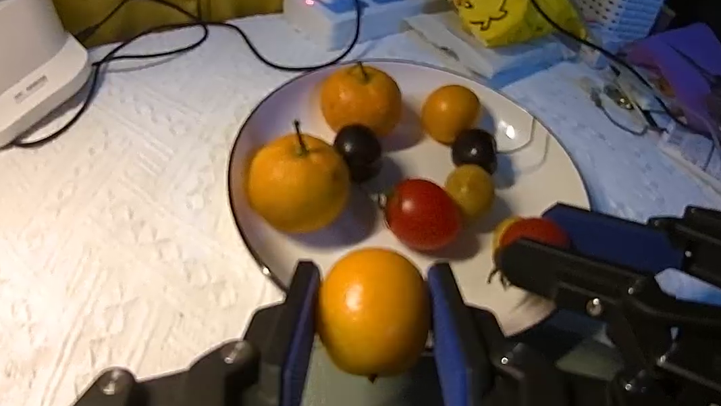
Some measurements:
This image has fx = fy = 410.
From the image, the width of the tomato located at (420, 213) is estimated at 3.3 centimeters.
